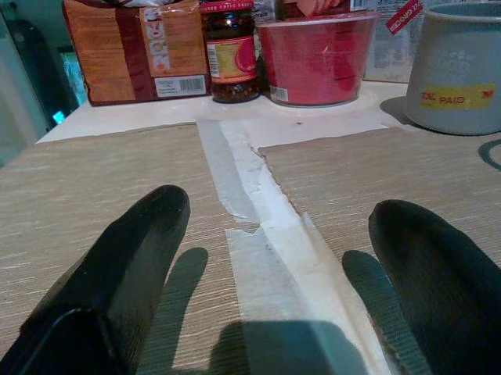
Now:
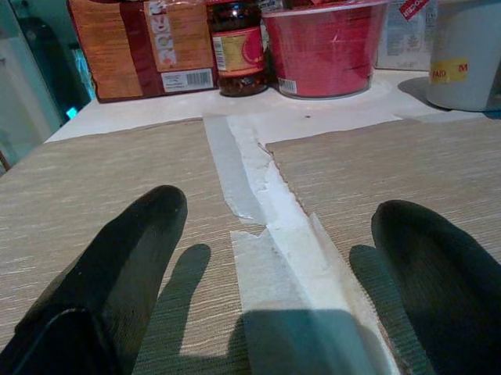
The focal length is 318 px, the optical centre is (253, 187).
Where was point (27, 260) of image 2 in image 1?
[22, 256]
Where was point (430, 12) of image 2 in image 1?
[414, 28]
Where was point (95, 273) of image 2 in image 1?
on the gripper
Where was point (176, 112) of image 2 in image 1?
[169, 116]
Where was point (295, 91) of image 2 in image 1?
[286, 99]
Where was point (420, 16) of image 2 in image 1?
[405, 31]
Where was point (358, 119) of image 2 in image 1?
[346, 126]
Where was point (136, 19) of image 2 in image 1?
[131, 25]
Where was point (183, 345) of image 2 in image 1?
[182, 335]
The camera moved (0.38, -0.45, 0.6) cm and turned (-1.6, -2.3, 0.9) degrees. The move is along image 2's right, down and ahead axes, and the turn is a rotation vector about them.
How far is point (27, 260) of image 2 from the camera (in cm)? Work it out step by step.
In image 1: (22, 256)
Lens distortion: small
With the camera's turn undone = (22, 256) rotated by (1.6, 2.3, -0.9) degrees = (43, 248)
Parallax in x = 43 − 27 = 16 px
Pixels from centre = 43 − 253 = -210 px
Depth = (focal length × move right − pixels from centre × move ahead) / parallax = (318 × 0.38 − (-210) × 0.6) / 16 = (120.84 − (-126)) / 16 = 246.84 / 16 = 15.4 cm
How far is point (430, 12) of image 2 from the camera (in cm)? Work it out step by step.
In image 1: (414, 28)
Lens distortion: small
With the camera's turn undone = (414, 28) rotated by (1.6, 2.3, -0.9) degrees = (430, 10)
Parallax in y = 10 − 12 = -2 px, too small to triangulate
Depth by eye ≈ 33.7 cm
